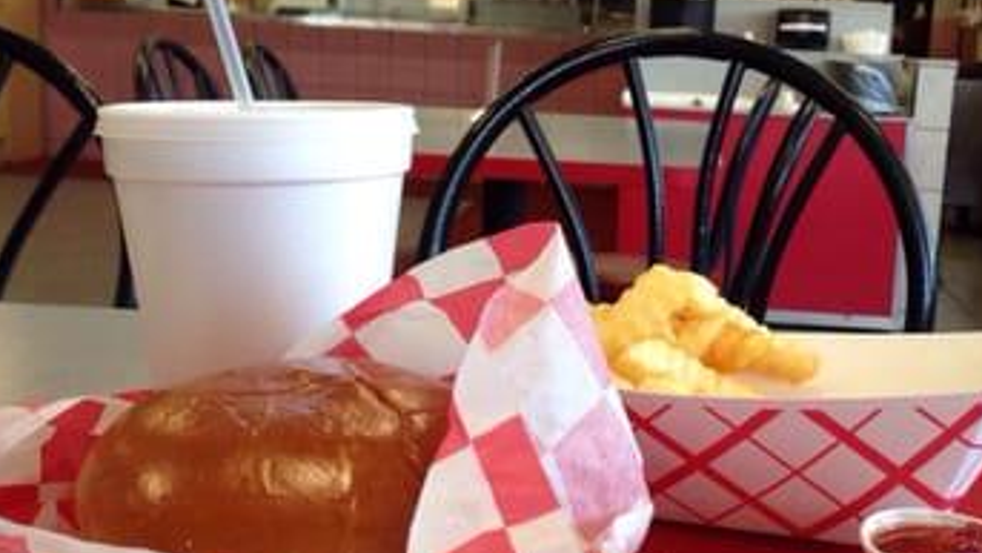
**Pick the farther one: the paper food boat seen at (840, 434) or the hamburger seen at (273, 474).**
Probably the paper food boat.

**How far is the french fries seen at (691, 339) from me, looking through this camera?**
26.4 inches or so.

